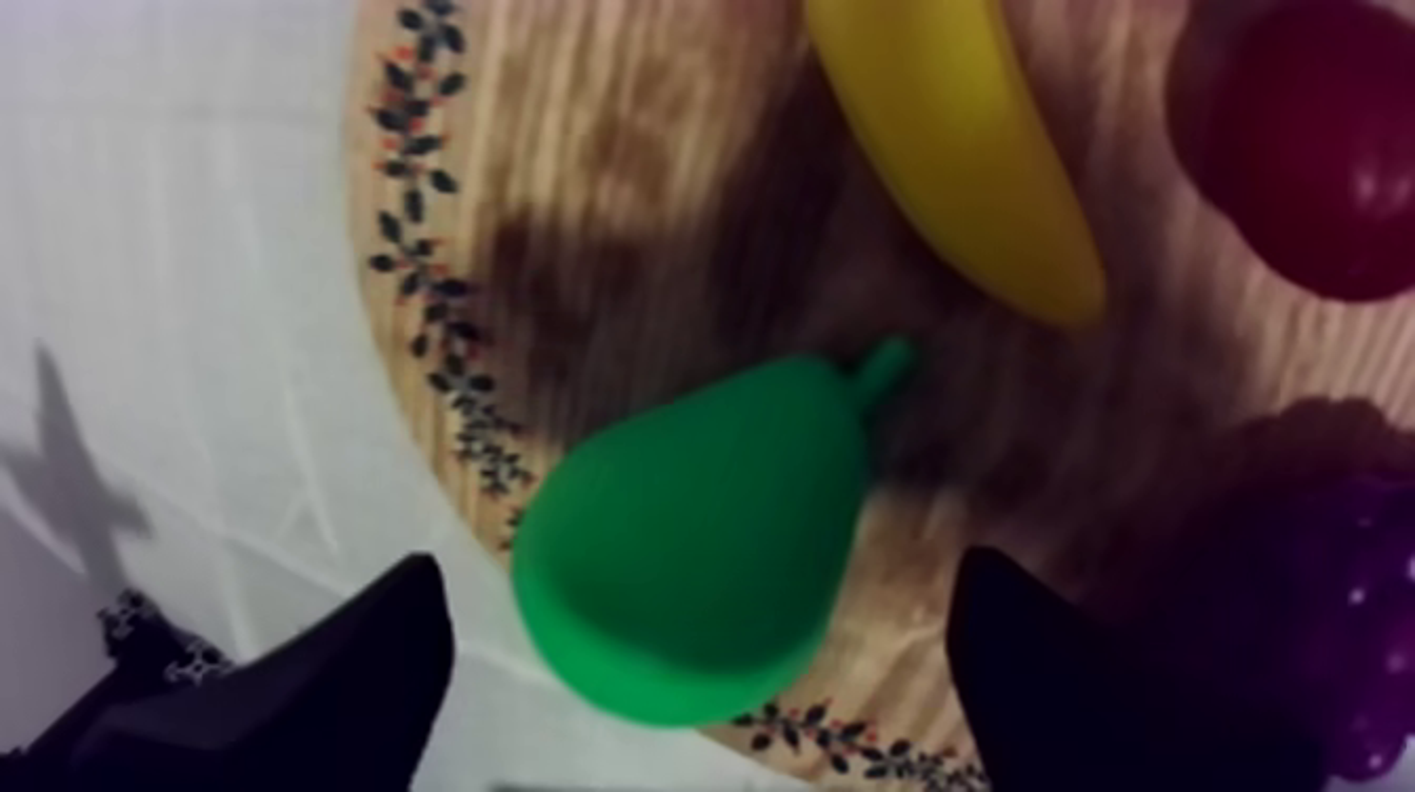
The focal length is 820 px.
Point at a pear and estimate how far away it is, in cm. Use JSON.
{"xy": [706, 538], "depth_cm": 13.9}
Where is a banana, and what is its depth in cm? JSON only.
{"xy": [961, 150], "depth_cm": 11.5}
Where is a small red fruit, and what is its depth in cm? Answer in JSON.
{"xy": [1317, 150], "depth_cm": 9.0}
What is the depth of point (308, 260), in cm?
21.1
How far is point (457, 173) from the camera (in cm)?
17.6
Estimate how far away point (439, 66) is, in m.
0.17
